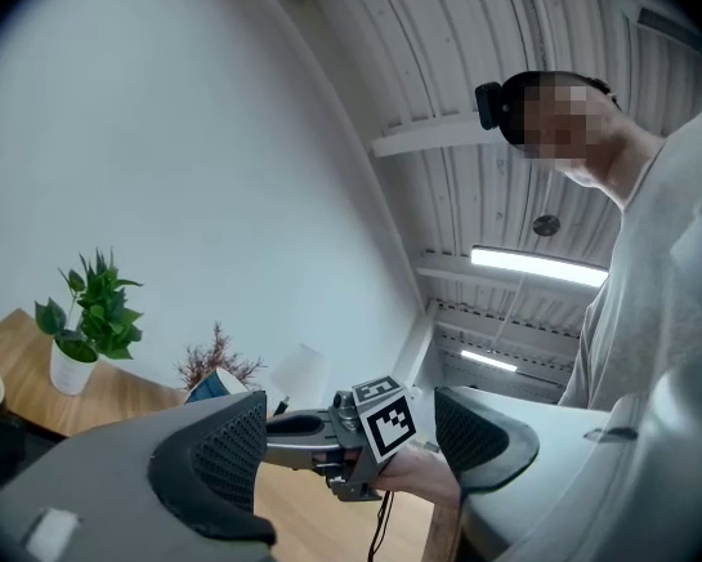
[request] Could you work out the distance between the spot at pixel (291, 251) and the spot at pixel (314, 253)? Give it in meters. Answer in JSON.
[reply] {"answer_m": 0.19}
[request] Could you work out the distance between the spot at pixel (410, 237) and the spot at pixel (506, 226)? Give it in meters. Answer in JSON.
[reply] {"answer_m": 1.04}
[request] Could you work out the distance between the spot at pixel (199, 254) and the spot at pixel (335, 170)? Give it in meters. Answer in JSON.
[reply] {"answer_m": 1.09}
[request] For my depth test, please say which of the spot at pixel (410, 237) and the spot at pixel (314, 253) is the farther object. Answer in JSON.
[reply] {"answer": "spot at pixel (410, 237)"}
